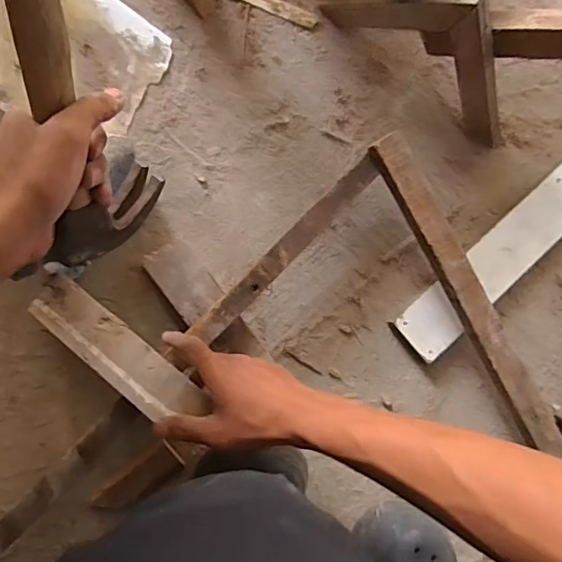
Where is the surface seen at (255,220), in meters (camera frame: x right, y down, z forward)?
(-0.031, -0.068, 0.580)

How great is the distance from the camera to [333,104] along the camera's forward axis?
61.3 cm

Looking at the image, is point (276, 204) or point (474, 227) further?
point (474, 227)

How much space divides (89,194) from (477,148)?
0.48 m

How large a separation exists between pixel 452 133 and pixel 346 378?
0.32m

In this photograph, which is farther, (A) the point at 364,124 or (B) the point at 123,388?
(A) the point at 364,124

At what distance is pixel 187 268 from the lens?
0.53 m

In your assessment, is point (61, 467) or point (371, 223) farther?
point (371, 223)

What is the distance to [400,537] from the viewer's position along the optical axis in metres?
0.53

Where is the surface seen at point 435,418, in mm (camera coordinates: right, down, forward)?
(181, 164, 621)

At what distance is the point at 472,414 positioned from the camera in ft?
2.06

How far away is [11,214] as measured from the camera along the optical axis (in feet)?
0.92

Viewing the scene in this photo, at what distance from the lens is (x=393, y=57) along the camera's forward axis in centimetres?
63.0

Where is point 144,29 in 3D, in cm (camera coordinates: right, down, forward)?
(-15.3, -27.8, 56.6)

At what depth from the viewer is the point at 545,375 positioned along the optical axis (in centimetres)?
65.1

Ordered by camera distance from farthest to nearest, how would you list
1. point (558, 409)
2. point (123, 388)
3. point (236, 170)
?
point (558, 409), point (236, 170), point (123, 388)

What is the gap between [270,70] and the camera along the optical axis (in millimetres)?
596

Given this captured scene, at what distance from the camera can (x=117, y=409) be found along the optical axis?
0.49m

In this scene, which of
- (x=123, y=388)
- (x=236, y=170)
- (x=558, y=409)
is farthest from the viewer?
(x=558, y=409)

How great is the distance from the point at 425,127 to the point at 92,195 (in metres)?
0.43

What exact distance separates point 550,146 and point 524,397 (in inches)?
12.36

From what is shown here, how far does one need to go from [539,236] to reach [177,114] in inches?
17.38

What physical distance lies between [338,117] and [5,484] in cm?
54.8
